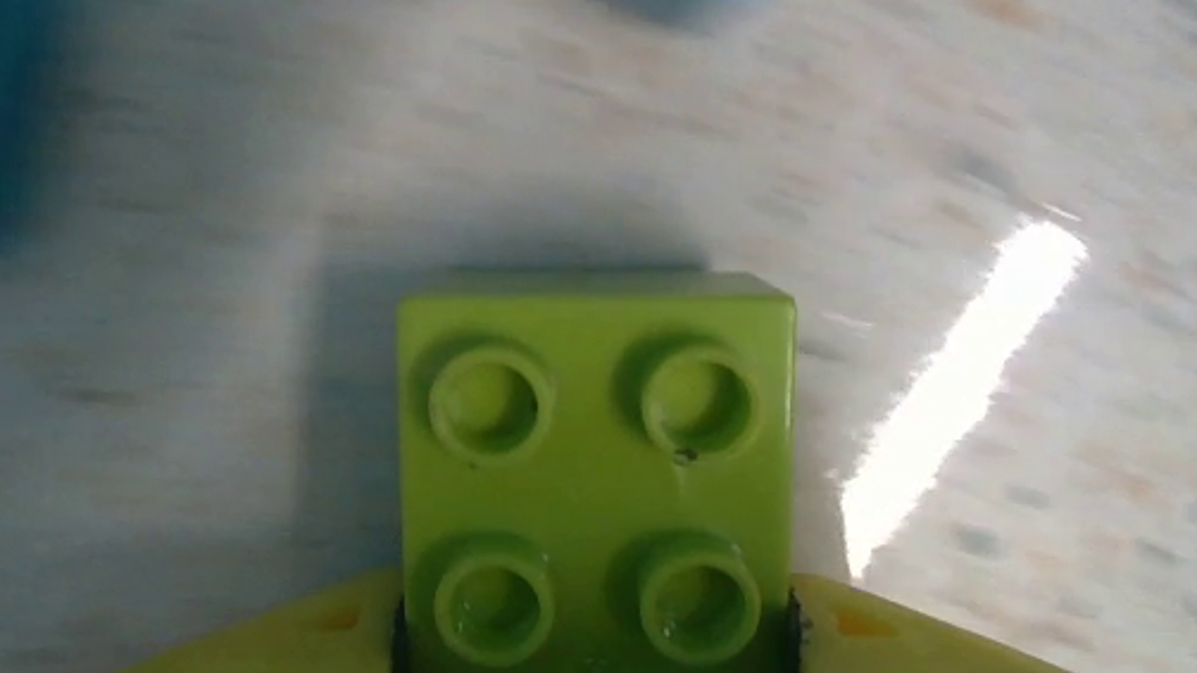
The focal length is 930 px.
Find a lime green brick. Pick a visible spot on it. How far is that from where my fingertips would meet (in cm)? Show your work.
Where the fingertips would meet: at (597, 626), depth ≈ 9.3 cm
Lime green brick: at (598, 419), depth ≈ 7.8 cm
Ahead = object depth - fingertip depth = 7.8 - 9.3 = -1.5 cm
Right of the fingertips ≈ 0.0 cm
Down from the fingertips ≈ -2.3 cm
Straight-line distance = √(ahead² + right² + down²) = √((-1.5)² + 0.0² + (-2.3)²) = 2.7 cm
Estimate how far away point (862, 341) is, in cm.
10.0
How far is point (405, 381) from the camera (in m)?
0.078
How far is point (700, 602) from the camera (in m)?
0.081
